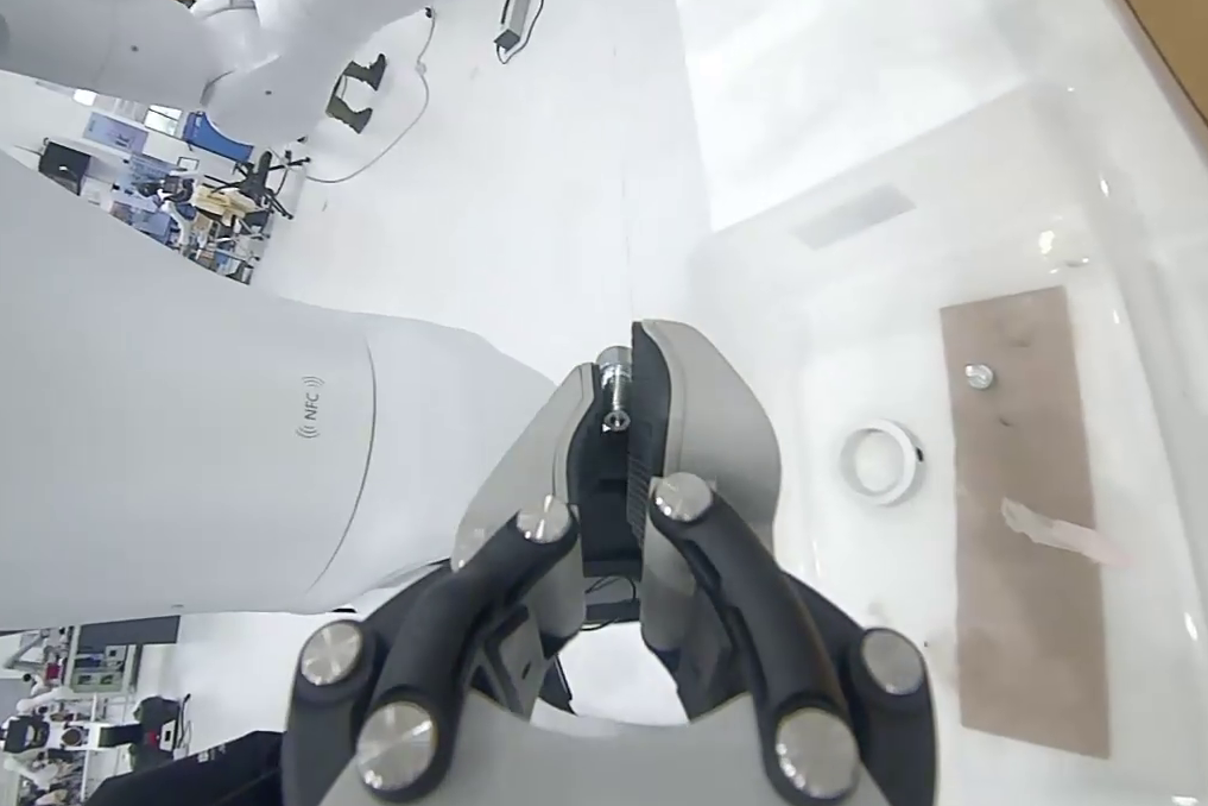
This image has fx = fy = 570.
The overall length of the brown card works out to 22 cm.
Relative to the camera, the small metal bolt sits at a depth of 13 cm.
